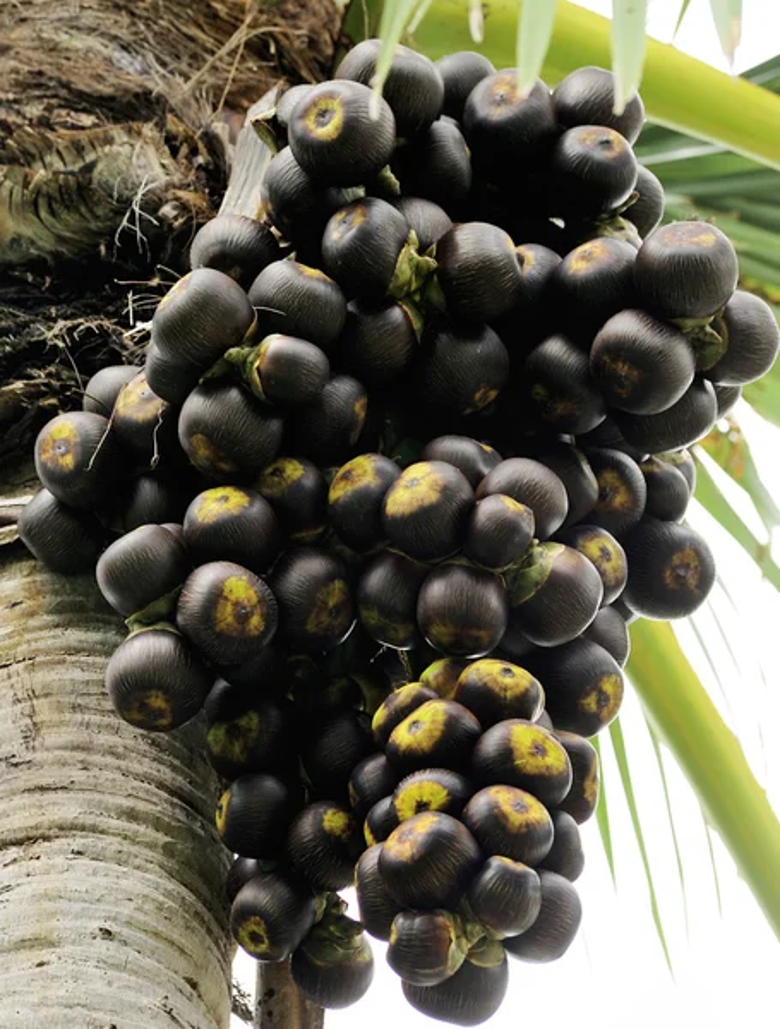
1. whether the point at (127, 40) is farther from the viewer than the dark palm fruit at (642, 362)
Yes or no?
Yes.
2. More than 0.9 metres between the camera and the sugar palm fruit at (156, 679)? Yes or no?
Yes.
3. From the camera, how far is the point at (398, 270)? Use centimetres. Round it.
156 centimetres.
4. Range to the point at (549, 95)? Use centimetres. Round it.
169 centimetres.
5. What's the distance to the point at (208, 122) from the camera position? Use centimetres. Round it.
206 centimetres.
